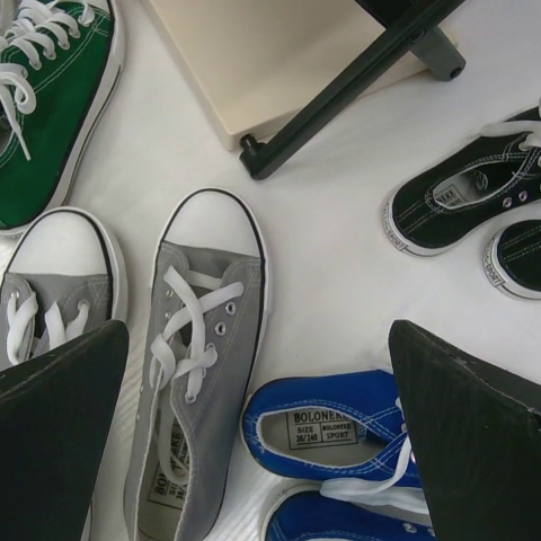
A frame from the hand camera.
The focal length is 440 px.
(1) Once the image is turned upside down by a half-turn rotation, is the green shoe at pixel (34, 102) on the right or left of the grey shoe at pixel (209, 304)?
Solution: Right.
(2) Splitting the image with a vertical line between the white toe cap at pixel (212, 219) and the green shoe at pixel (34, 102), is the green shoe at pixel (34, 102) in the left or right part?
Solution: Left.
(3) In pixel coordinates with the origin at the top-left and y increasing downward, which has the smaller y value: the green shoe at pixel (34, 102) or the grey shoe at pixel (209, 304)?
Solution: The green shoe.
